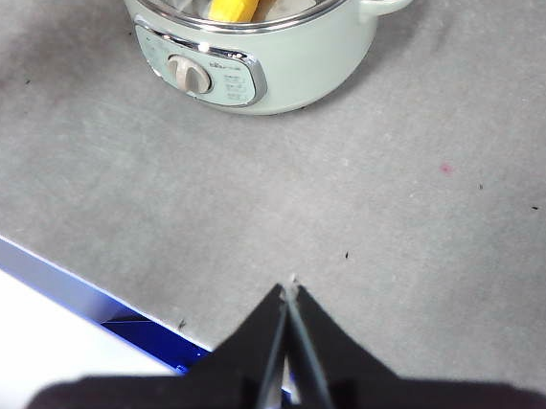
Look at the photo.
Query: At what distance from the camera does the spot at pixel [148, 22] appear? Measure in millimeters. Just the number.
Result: 358
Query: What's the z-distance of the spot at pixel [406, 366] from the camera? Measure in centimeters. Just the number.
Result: 36.8
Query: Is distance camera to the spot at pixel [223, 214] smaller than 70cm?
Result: yes
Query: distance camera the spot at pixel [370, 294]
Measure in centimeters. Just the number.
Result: 39.0
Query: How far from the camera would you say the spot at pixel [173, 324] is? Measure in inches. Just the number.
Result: 15.5
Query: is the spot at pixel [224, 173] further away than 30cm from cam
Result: yes
